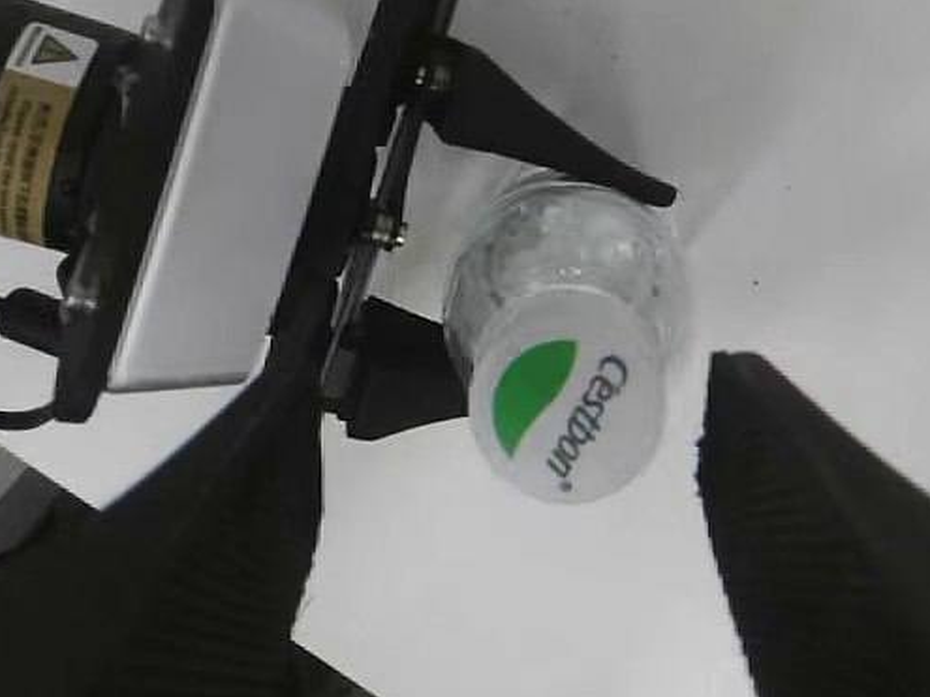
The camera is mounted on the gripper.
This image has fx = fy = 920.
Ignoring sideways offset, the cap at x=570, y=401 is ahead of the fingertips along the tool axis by 16 mm.
